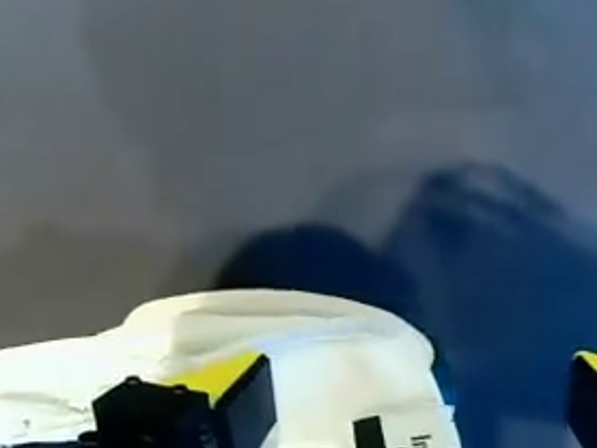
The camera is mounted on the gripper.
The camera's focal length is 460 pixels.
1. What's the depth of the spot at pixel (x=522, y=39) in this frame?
22.0 centimetres
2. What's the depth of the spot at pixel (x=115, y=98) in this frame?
19.5 centimetres
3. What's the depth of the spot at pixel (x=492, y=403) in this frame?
18.5 centimetres
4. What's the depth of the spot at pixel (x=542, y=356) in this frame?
19.1 centimetres
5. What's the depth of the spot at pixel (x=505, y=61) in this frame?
21.6 centimetres
